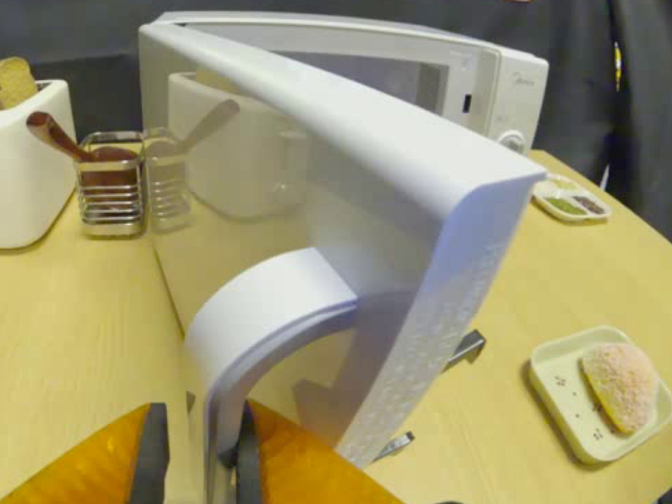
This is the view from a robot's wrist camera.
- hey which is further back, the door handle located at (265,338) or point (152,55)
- point (152,55)
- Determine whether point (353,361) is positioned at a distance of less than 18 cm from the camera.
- yep
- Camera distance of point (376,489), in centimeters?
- 9.5 cm
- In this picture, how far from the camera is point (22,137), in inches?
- 14.2 in
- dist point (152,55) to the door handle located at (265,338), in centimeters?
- 27.8 cm
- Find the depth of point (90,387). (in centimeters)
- 28.6 cm
